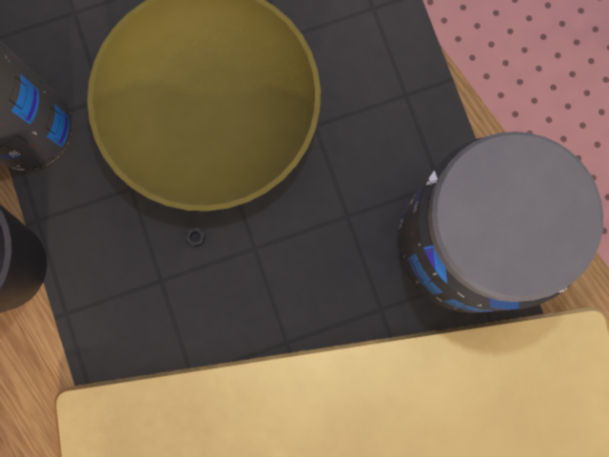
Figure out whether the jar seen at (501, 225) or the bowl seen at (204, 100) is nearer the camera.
the jar
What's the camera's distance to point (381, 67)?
466 mm
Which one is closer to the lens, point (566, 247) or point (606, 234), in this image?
point (566, 247)
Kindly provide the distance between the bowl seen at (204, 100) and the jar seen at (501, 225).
204 mm
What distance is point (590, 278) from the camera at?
450 mm
